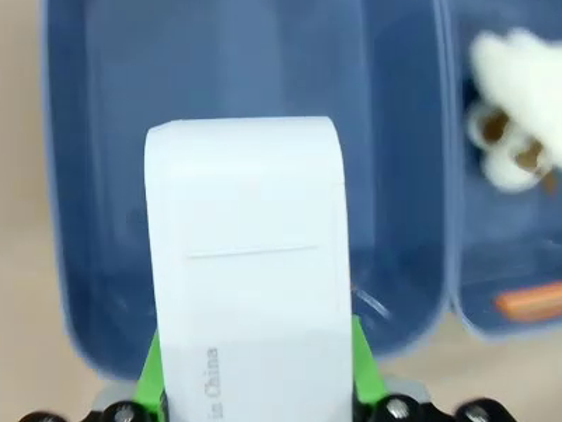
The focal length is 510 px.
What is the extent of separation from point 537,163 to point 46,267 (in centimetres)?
32.4

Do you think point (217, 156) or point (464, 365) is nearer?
point (217, 156)

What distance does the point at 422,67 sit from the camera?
0.265 meters

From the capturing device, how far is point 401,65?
28.5 cm

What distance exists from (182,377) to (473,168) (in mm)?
306

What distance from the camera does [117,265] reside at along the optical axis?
0.303 meters

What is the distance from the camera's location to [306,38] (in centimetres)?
31.6

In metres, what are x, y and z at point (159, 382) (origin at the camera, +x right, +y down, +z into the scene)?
(-0.029, 0.041, 0.115)

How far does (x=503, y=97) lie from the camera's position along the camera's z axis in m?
0.298

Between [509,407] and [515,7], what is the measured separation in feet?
1.118

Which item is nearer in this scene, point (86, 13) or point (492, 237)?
point (86, 13)

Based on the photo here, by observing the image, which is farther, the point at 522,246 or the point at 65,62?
the point at 522,246

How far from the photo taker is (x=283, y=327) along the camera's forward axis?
0.115 meters

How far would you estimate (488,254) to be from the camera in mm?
369

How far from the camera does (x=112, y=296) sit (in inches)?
11.72

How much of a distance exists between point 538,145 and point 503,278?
0.111 metres

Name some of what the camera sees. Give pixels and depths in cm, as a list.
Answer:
- basket floor (226,48): 30.6 cm
- digital clock (245,271): 11.3 cm

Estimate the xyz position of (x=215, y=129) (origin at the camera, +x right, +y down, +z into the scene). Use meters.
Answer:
(-0.015, -0.019, 0.116)
